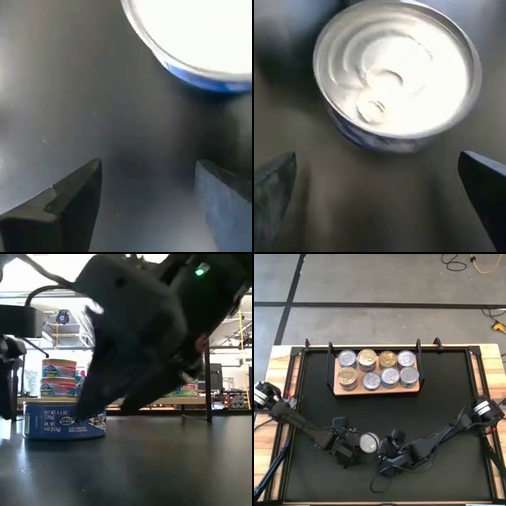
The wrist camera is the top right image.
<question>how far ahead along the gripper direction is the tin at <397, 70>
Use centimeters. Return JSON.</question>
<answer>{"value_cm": 1.3}</answer>
